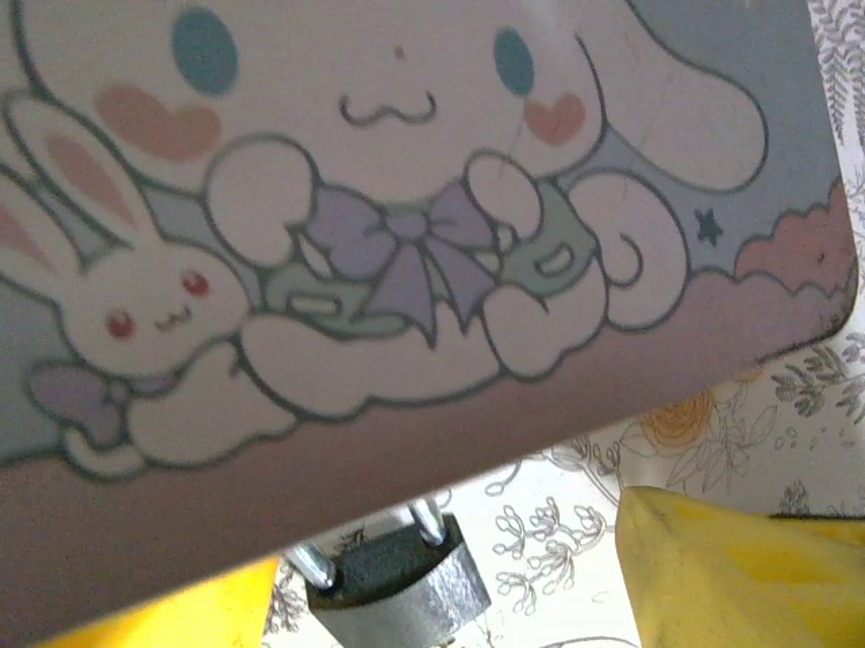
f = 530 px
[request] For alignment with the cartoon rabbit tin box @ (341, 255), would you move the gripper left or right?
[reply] Left
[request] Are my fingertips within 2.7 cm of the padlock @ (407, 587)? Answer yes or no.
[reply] Yes
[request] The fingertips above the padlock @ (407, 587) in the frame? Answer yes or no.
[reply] Yes
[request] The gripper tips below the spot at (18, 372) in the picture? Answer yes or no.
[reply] Yes
